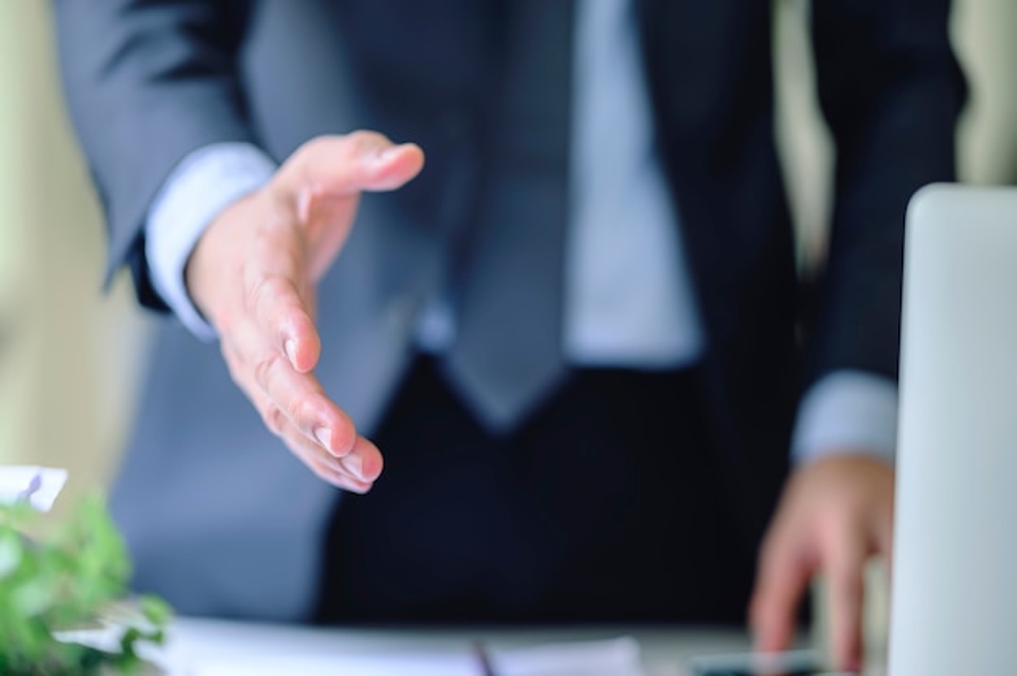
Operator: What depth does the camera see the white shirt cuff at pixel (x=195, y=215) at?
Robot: It's roughly 3.3 ft from the lens.
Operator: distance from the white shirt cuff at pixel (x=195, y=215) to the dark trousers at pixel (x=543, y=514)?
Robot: Around 1.5 ft.
